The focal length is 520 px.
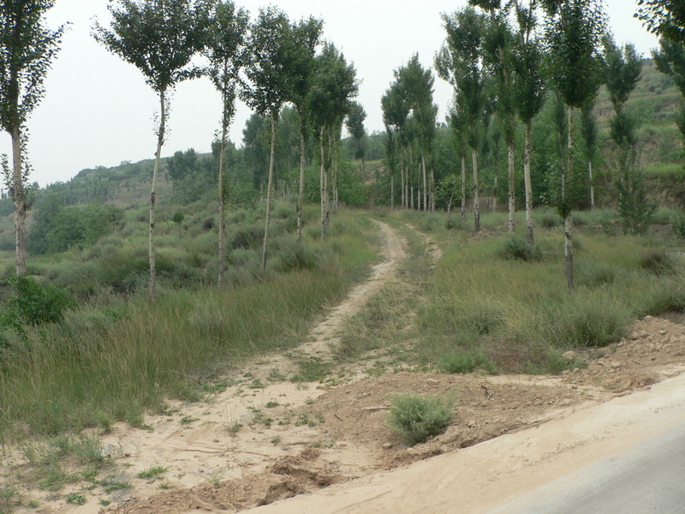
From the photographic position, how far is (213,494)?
4406 mm

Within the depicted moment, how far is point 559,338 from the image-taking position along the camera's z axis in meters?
8.39

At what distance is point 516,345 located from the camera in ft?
27.8

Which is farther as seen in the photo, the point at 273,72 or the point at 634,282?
the point at 273,72

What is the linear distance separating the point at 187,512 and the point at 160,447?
1.51 m

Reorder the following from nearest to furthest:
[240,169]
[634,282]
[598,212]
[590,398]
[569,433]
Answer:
1. [569,433]
2. [590,398]
3. [634,282]
4. [598,212]
5. [240,169]

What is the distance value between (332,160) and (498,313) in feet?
96.0

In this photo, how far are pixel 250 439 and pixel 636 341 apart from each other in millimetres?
6107

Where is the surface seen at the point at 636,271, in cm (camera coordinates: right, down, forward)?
(734, 35, 1291)

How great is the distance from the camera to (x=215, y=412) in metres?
6.60

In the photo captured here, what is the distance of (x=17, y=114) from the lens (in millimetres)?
13805

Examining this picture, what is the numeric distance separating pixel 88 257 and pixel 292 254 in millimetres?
20170

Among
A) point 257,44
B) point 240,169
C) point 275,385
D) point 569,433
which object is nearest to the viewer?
point 569,433

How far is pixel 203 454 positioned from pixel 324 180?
21.4 m

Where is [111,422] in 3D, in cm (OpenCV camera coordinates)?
(-265, 191, 595)

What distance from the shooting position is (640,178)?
2245 cm

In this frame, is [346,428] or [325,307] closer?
[346,428]

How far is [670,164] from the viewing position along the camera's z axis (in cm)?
4062

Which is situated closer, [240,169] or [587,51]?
[587,51]

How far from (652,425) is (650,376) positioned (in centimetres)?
176

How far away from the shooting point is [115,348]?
8406 millimetres

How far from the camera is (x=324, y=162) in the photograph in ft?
88.3

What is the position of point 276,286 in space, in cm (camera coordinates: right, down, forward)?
(-182, 81, 1418)
